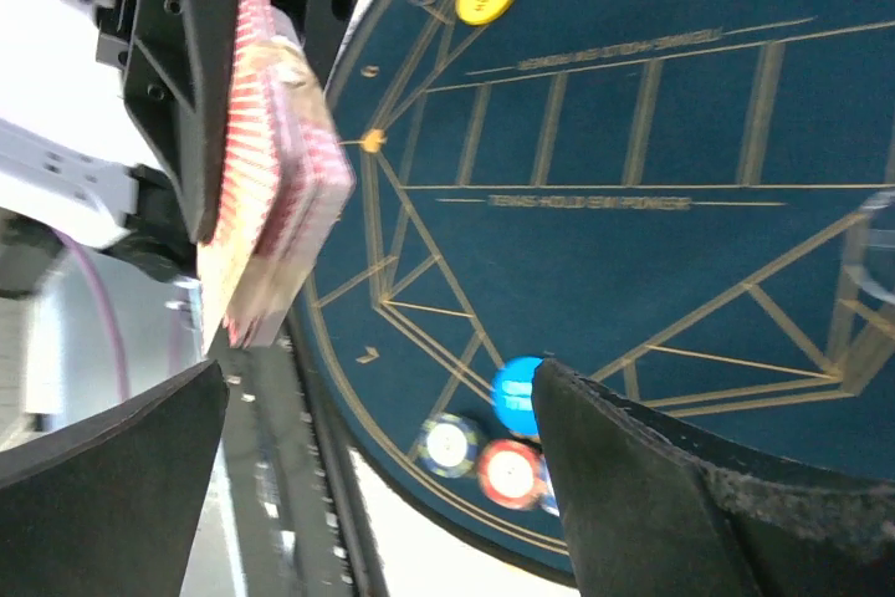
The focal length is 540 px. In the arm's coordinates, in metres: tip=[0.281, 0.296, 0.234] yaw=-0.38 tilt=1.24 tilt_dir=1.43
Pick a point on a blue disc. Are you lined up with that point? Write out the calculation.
Blue disc: pixel (512, 382)
Where the gripper would land if lowered vertically: (591, 420)
Offset right in the image ≈ -0.046 m
Offset up in the image ≈ 0.027 m
Image right, in the arm's axes = (cos(yaw), sin(yaw)) = (cos(-0.38), sin(-0.38)) = (0.929, -0.371)
Image up, in the arm's axes = (-sin(yaw), cos(yaw)) = (0.371, 0.929)
Move = offset right × image right + offset up × image up = -0.046 × (0.929, -0.371) + 0.027 × (0.371, 0.929) = (-0.033, 0.042) m
Target = tip + move = (0.281, 0.296) + (-0.033, 0.042) = (0.248, 0.338) m
Length of the move = √((-0.033)² + 0.042²) = 0.053 m
Lined up (within 0.02 m)? 0.053 ≥ 0.02, so no
